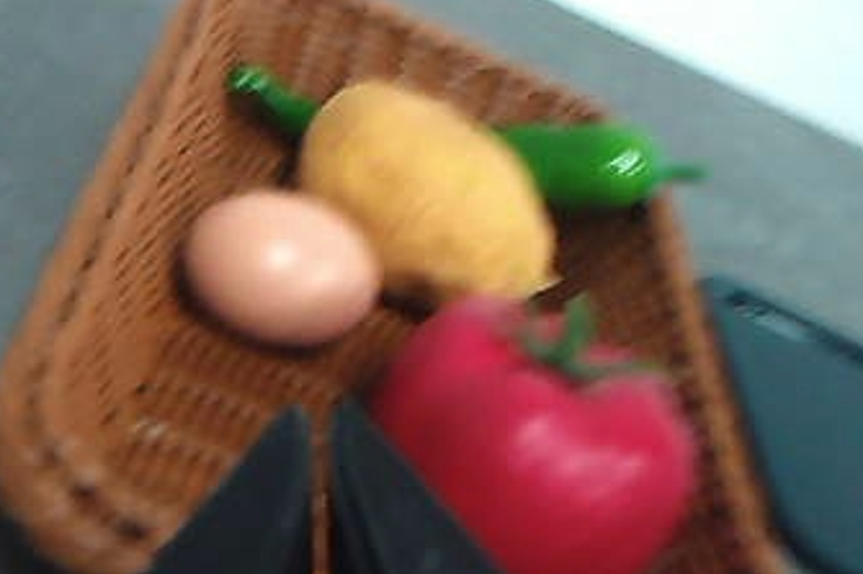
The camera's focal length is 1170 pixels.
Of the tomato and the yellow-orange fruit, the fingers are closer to the tomato.
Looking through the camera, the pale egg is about 32.8 cm away.
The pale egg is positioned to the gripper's left.
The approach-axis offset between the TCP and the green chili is 28.9 cm.
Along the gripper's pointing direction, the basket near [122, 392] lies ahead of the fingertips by 15.5 cm.
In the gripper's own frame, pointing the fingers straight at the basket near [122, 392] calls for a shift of 5.2 cm left and 9.1 cm down.
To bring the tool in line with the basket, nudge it left.
